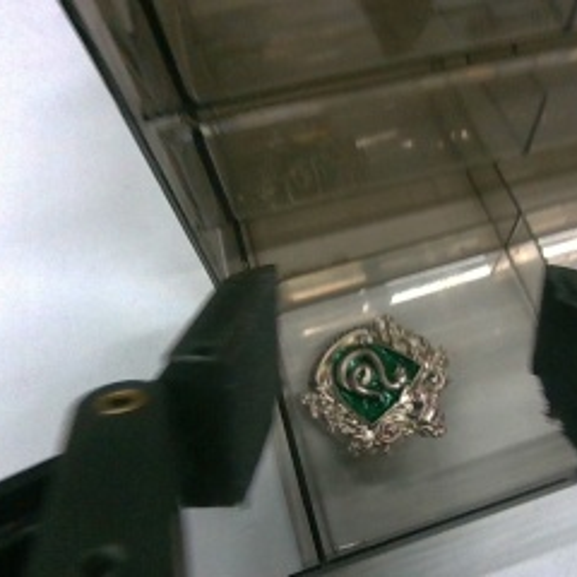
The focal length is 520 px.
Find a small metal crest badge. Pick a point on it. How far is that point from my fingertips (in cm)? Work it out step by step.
Where the fingertips would meet: pixel (405, 323), depth ≈ 11.4 cm
Small metal crest badge: pixel (381, 371), depth ≈ 13.9 cm
Ahead = object depth − fingertip depth = 13.9 − 11.4 = 2.5 cm
Right of the fingertips ≈ -0.4 cm
Down from the fingertips ≈ 1.4 cm
Distance = √(ahead² + right² + down²) = √(2.5² + (-0.4)² + 1.4²) = 2.9 cm
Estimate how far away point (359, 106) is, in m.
0.10
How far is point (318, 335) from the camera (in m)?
0.15
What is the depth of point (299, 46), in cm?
8.7
